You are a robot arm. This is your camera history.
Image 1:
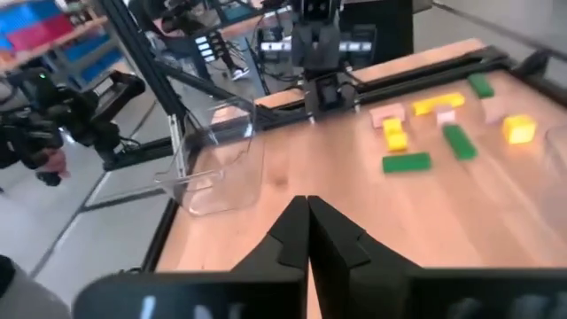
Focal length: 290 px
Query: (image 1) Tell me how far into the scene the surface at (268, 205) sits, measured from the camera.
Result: 19.8 inches
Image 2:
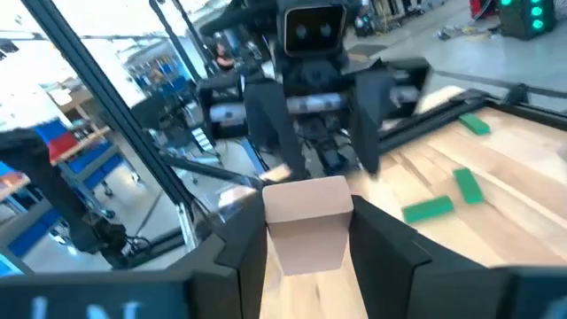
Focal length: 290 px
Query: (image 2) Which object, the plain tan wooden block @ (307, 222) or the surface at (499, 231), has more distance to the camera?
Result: The surface at (499, 231)
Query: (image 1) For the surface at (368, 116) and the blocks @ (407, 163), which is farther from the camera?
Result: The surface at (368, 116)
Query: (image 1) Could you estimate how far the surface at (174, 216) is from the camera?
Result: 21.9 inches
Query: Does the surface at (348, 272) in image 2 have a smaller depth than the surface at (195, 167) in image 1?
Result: Yes
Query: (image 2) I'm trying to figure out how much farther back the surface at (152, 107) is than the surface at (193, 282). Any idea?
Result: 117.9 inches
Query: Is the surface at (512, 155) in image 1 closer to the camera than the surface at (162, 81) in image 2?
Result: Yes
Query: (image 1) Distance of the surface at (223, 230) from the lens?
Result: 19.2 inches
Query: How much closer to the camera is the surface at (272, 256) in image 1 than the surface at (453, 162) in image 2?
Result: 18.5 inches
